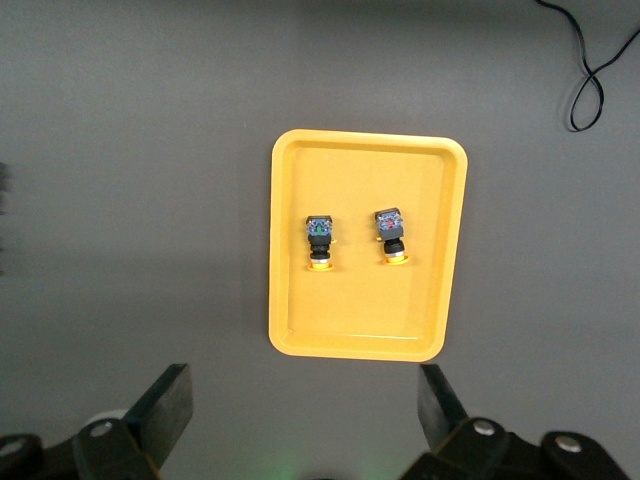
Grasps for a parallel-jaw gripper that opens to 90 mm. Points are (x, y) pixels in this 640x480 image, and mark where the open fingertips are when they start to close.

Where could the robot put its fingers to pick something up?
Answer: [[302, 242], [339, 243]]

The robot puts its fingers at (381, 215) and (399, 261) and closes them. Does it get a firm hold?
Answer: No

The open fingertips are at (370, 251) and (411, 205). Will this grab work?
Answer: Yes

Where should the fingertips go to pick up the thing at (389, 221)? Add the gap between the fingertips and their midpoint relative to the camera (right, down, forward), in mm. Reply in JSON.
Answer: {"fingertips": [[373, 239], [407, 231]], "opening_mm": 52, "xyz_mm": [99, -9, 567]}

